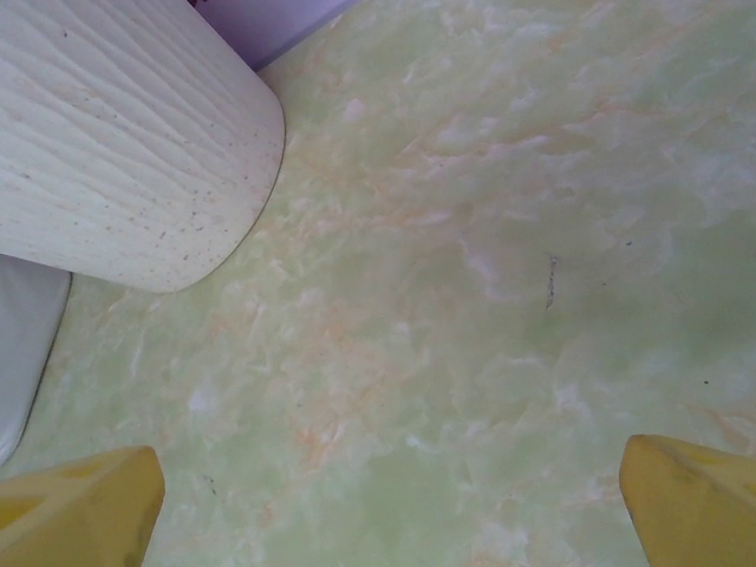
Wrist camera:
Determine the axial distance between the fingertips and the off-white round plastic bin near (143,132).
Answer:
21.3 centimetres
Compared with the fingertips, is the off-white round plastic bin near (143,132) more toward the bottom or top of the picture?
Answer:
top
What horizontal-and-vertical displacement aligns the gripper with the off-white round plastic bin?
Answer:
14.2 centimetres left and 4.0 centimetres up
